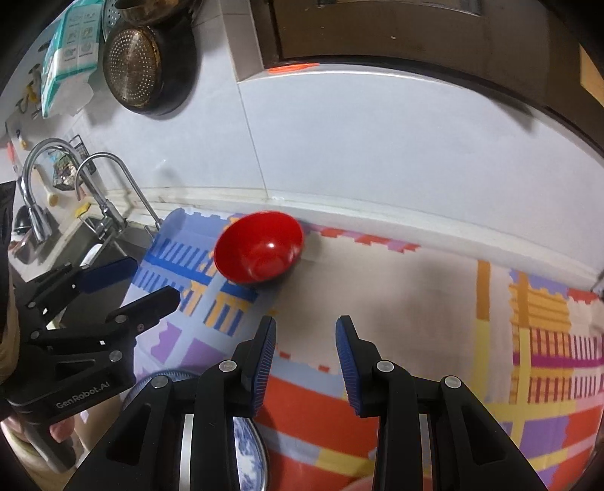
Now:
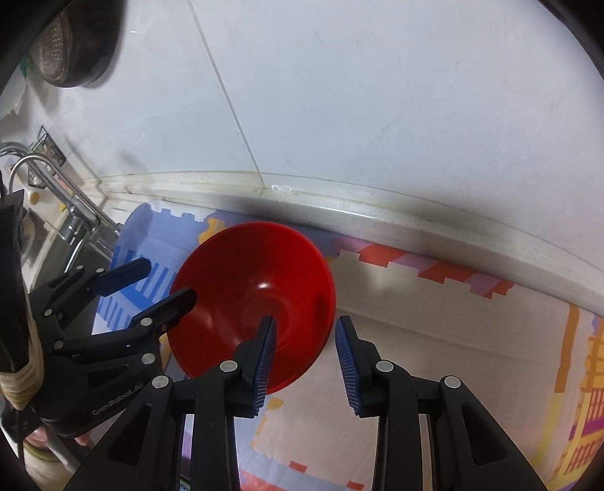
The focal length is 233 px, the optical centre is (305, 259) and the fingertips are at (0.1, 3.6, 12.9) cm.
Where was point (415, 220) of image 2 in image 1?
[368, 213]
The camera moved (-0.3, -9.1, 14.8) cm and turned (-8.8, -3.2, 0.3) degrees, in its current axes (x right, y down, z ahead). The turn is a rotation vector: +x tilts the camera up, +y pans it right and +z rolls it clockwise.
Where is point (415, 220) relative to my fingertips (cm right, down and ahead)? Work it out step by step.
In image 1: (368, 213)
Lens distortion: too large to triangulate
Depth by eye ≈ 17.1 cm
Right of the camera ≈ 8.9 cm
Down from the camera ≈ -3.2 cm
From the fingertips = (right, down, depth) - fingertips = (8.9, -3.2, 17.1) - (0.1, 3.6, 12.9) = (8.8, -6.8, 4.2) cm
Would closing now pinch that exact spot? no
